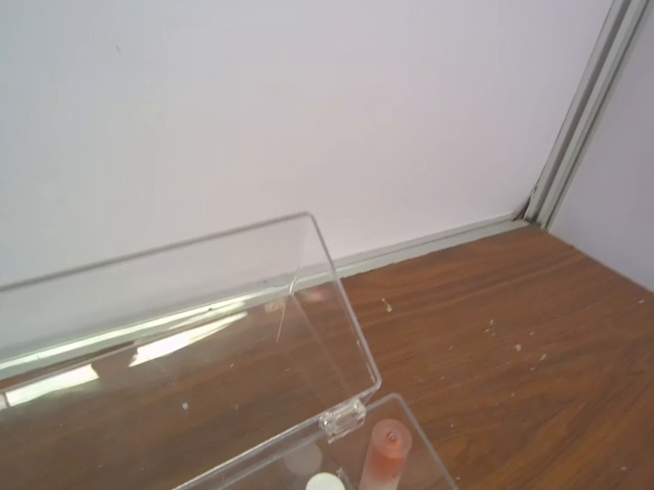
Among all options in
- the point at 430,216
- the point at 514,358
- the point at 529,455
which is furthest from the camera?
the point at 430,216

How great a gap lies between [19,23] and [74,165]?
0.081 metres

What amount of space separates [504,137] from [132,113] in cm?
41.7

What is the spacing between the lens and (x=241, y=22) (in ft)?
1.018

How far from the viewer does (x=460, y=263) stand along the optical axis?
0.492 m

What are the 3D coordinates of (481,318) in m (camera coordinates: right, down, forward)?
(0.157, 0.072, 0.410)

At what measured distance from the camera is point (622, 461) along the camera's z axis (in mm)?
289

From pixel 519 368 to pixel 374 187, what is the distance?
0.736 ft

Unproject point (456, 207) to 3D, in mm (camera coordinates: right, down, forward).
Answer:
(169, -42, 540)

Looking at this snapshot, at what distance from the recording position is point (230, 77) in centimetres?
32.4

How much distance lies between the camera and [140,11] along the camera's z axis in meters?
0.277

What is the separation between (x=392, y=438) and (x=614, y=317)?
1.247 feet

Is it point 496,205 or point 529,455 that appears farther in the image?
point 496,205

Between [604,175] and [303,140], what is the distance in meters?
0.410

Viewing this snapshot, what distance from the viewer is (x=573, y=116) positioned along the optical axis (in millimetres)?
548

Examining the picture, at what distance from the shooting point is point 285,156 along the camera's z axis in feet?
1.247

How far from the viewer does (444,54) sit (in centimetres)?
41.4

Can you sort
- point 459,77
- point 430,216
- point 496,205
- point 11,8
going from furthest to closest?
point 496,205 > point 430,216 > point 459,77 > point 11,8

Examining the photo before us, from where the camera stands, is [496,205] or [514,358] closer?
[514,358]

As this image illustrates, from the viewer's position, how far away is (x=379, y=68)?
38.6 centimetres

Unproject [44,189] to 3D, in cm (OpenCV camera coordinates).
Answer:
(-20.4, -3.6, 29.2)

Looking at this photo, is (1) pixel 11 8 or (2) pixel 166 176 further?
(2) pixel 166 176

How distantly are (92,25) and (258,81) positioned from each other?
0.379ft
